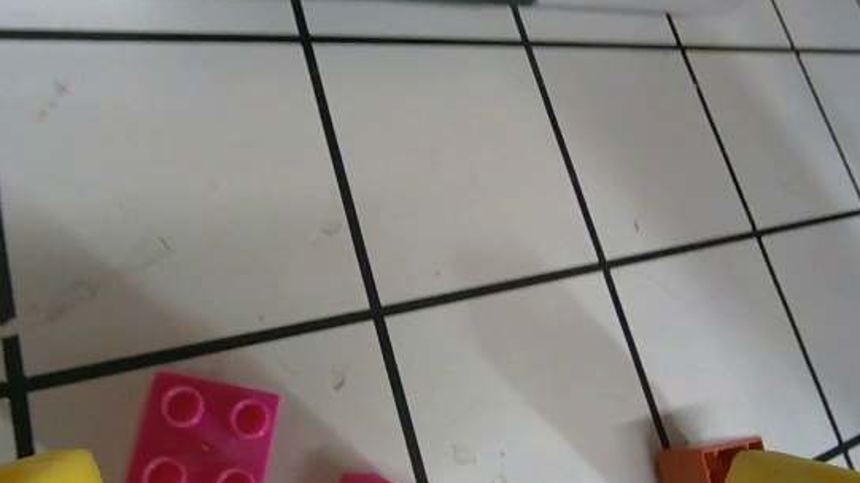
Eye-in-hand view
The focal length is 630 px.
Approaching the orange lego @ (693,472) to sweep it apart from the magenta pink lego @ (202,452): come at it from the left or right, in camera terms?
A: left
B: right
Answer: A
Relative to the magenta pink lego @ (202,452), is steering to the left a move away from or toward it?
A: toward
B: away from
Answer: A
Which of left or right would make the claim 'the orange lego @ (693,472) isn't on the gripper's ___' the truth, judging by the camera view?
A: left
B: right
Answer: A
